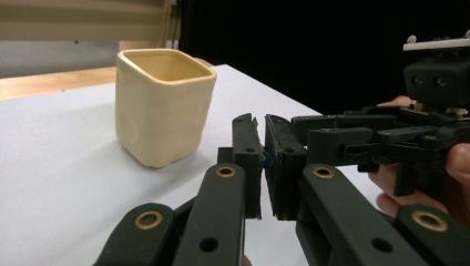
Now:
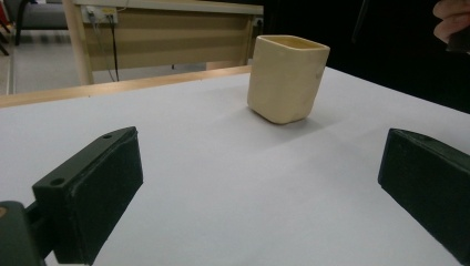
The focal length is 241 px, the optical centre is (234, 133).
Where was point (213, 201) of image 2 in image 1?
out of view
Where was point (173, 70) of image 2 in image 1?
[76, 45]
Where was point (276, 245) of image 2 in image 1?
out of view
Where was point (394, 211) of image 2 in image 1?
out of view
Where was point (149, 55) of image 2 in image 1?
[31, 27]
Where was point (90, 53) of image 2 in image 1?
out of view
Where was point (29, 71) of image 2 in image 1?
out of view
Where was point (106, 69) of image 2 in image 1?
out of view
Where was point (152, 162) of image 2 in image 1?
out of view
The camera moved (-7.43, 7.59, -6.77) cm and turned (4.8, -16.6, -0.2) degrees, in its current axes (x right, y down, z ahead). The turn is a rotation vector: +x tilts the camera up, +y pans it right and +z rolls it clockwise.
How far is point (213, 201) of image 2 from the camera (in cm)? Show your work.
In image 1: out of view, so can't triangulate
Depth ≈ 22.1 cm
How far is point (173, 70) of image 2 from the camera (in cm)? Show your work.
In image 1: (76, 45)
Lens distortion: small
Without the rotation = (76, 45) rotated by (-4.8, 16.6, 0.2) degrees = (165, 76)
Shift in x = 165 − 173 = -8 px, too small to triangulate
Depth ≈ 257.2 cm
